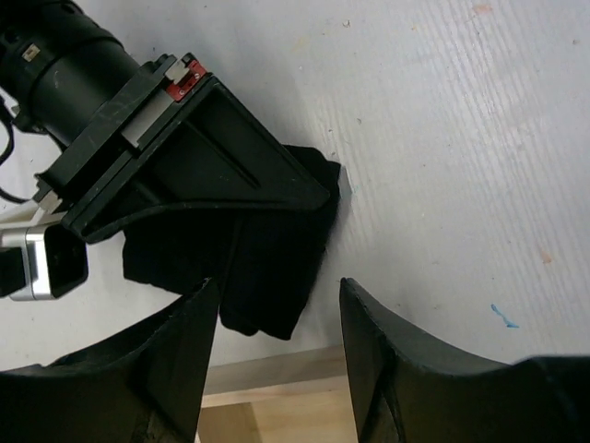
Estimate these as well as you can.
Is the gripper pointing at the black cloth @ x=265, y=254 tightly enough, meaning within 0.8 in?
Answer: no
Is the black cloth @ x=265, y=254 beyond where the jaws end up after a 3 in advance along their pointing direction?
Answer: no
